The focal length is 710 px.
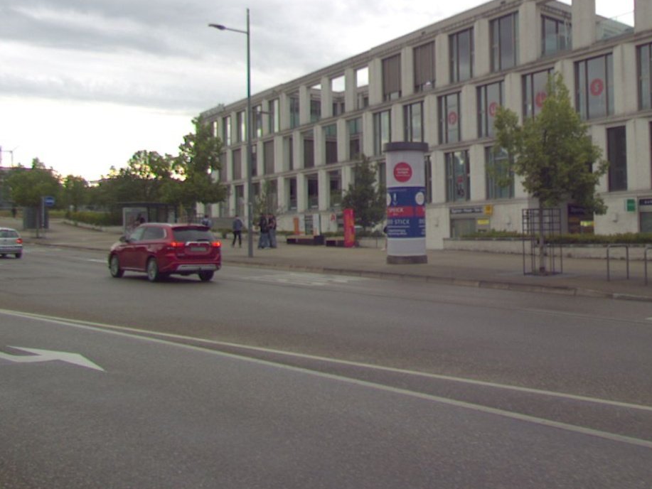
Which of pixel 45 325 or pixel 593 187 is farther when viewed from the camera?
pixel 593 187

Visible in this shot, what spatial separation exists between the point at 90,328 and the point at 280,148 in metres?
60.3

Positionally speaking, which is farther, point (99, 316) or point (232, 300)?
point (232, 300)

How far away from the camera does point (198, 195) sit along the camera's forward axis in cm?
3571

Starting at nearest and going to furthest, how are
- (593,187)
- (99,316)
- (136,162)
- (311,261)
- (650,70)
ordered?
1. (99,316)
2. (593,187)
3. (311,261)
4. (650,70)
5. (136,162)

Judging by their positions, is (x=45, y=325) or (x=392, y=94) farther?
(x=392, y=94)

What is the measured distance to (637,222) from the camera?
3400 cm

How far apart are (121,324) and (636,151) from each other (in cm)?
2964

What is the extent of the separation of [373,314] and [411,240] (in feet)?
36.7

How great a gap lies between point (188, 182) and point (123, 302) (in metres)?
21.3

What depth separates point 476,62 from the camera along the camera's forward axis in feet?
147

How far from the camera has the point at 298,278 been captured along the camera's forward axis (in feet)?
76.2

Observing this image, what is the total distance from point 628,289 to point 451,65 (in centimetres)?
3459

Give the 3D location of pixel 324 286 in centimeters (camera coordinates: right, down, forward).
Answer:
(1, 112, 2003)

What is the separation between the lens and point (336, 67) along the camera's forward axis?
60.9 meters

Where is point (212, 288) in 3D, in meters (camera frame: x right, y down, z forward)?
(-2.90, 1.12, 19.62)

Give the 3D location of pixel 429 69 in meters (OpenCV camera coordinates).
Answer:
(7.41, -12.14, 49.62)

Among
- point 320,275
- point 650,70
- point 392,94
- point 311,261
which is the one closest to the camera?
point 320,275

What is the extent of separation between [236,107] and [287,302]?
67.6m

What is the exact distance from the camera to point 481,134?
45.2 metres

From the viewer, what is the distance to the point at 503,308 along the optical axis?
548 inches

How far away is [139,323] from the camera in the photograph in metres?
11.7

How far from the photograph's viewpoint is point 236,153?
81.3m
